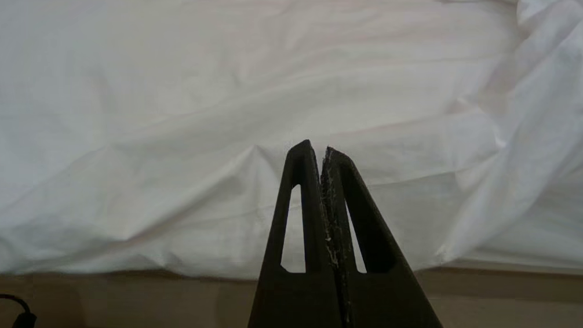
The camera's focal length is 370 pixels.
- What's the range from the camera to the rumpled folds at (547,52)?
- 9.7 inches
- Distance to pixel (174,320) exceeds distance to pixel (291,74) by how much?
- 17.5 inches
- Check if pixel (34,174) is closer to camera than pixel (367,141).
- No
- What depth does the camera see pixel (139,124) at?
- 12.5 inches
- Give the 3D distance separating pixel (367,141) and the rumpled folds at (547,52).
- 5.2 inches
